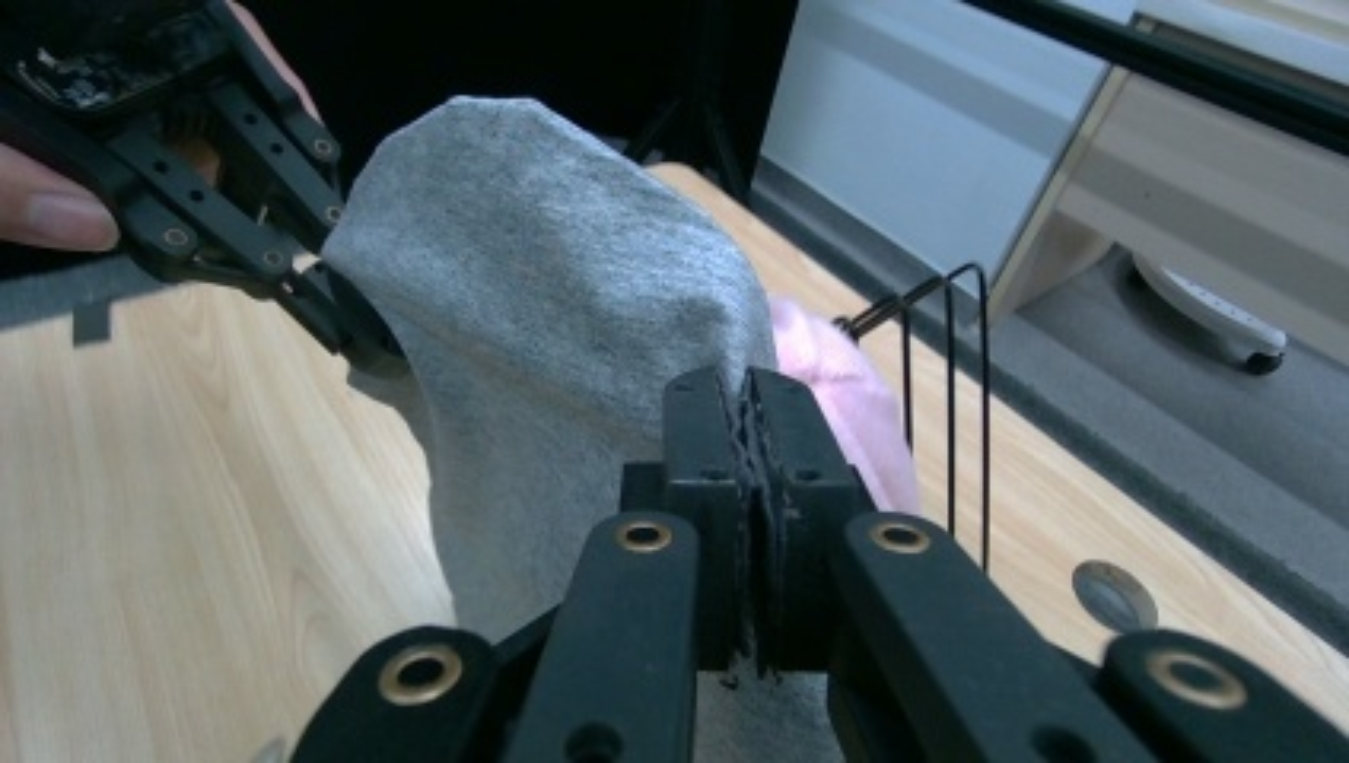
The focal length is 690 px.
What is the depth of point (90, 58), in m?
0.174
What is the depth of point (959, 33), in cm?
133.6
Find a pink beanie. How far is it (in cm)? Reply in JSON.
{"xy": [822, 357], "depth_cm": 23.1}
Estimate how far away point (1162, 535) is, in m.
0.453
